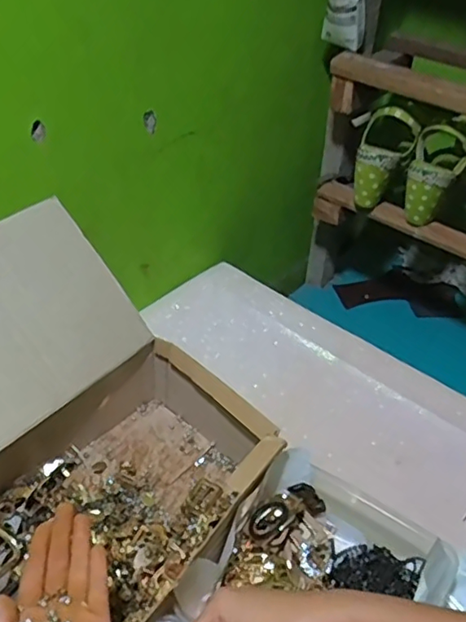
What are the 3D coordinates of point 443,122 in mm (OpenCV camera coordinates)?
(301, -268, 828)

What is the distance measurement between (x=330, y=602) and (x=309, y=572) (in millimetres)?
195

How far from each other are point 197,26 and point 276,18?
14.6 cm

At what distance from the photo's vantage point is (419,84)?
759 millimetres

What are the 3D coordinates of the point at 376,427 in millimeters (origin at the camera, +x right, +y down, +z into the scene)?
(178, 144, 704)

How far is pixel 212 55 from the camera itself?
0.789 meters

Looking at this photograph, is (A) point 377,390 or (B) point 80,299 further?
(A) point 377,390

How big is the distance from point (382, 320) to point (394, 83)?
0.442 meters

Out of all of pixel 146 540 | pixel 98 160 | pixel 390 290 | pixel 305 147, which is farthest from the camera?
pixel 390 290

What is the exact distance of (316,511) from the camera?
0.596m

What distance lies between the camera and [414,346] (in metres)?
1.046

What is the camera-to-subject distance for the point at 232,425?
2.060 ft

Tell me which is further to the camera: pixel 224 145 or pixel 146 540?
pixel 224 145

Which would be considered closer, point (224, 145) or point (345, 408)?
point (345, 408)

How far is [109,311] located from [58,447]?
155mm

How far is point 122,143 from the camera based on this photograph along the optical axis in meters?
0.711

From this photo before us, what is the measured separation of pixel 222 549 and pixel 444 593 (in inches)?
9.16

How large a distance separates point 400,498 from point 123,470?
312 millimetres

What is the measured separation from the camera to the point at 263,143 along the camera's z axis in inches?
38.17

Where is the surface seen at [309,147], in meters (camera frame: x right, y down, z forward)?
(0.139, -0.297, 1.065)

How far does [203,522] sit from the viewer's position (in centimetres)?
56.0

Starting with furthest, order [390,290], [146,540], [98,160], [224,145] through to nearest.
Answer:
1. [390,290]
2. [224,145]
3. [98,160]
4. [146,540]

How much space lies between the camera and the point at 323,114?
1020 millimetres
